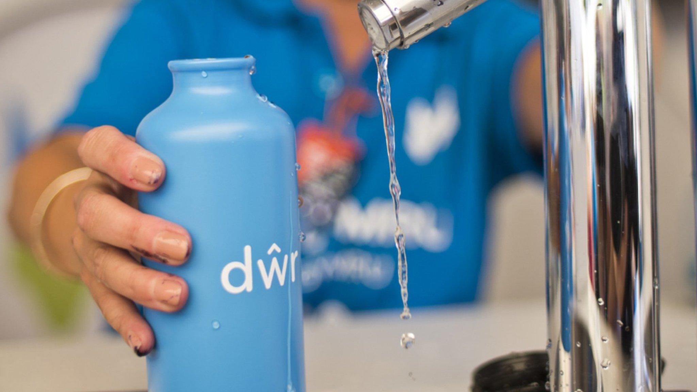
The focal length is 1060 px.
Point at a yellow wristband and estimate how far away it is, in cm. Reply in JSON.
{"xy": [45, 208], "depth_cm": 67.0}
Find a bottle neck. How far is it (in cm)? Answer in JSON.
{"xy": [213, 81], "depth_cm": 46.5}
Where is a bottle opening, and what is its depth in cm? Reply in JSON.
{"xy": [212, 64], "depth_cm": 46.3}
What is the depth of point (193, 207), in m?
0.455
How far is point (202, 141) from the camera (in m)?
0.450
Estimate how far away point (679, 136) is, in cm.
95.9
